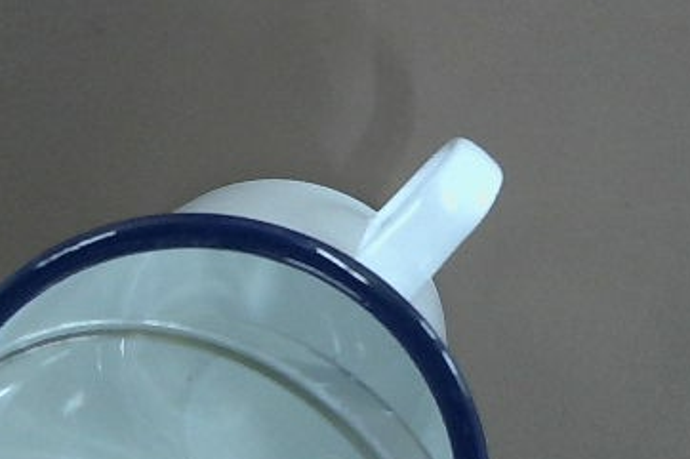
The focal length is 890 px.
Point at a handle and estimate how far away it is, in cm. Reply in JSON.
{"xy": [446, 199], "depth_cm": 19.3}
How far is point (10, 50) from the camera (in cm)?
25.4
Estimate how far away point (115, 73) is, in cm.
25.5
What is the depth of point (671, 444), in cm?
26.6
